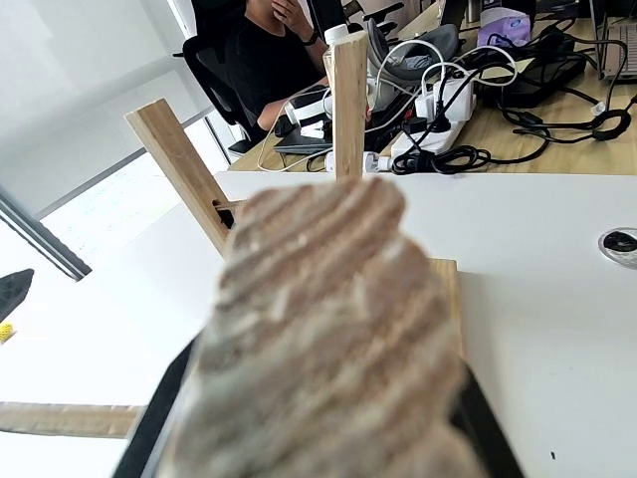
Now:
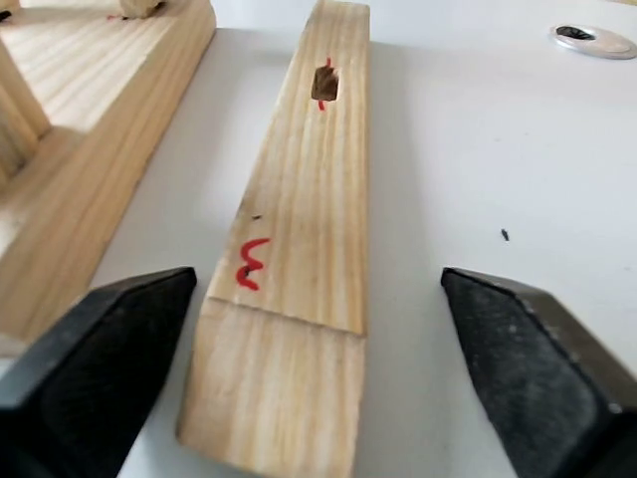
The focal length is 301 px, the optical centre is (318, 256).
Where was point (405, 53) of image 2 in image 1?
[482, 280]
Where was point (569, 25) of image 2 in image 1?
[619, 230]
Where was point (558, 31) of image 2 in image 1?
[606, 241]
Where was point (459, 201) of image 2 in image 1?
[525, 424]
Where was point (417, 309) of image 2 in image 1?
out of view
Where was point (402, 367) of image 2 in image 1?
out of view
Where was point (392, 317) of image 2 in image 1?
out of view
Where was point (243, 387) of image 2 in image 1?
out of view
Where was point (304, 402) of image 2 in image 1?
out of view
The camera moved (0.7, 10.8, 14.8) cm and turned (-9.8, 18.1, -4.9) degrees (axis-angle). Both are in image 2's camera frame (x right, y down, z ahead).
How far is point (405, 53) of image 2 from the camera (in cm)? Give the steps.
In image 1: (482, 280)
Lens distortion: small
Without the rotation = (482, 280) rotated by (9.8, -18.1, 4.9) degrees = (373, 237)
Shift in y = 237 - 53 = 184 px
Pixels from centre = 237 - 256 = -19 px
Depth = (focal length * move down - pixels from centre * move ahead) / shift = (301 * 10.8 - (-19) * 14.8) / 184 = (3250.8 - (-281.2)) / 184 = 3532 / 184 = 19.2 cm
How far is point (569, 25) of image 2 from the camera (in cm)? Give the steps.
In image 1: (619, 230)
Lens distortion: small
Without the rotation = (619, 230) rotated by (9.8, -18.1, 4.9) degrees = (477, 205)
Shift in y = 205 - 25 = 180 px
Pixels from centre = 205 - 256 = -51 px
Depth = (focal length * move down - pixels from centre * move ahead) / shift = (301 * 10.8 - (-51) * 14.8) / 180 = (3250.8 - (-754.8)) / 180 = 4005.6 / 180 = 22.3 cm
